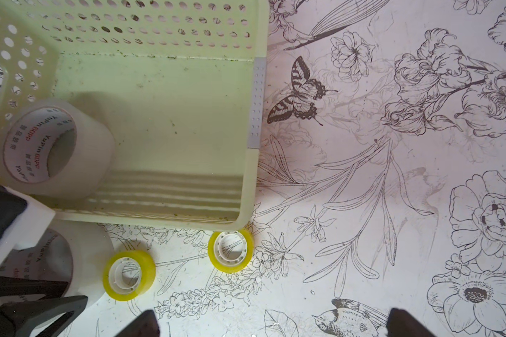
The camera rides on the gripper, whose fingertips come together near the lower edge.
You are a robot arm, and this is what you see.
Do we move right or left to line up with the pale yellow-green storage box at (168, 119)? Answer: Left, judging by the image.
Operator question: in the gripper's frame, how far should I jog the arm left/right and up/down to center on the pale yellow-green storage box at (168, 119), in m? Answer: It's 0.131 m left and 0.028 m up.
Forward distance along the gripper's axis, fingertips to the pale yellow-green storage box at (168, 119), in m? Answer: 0.235 m ahead.
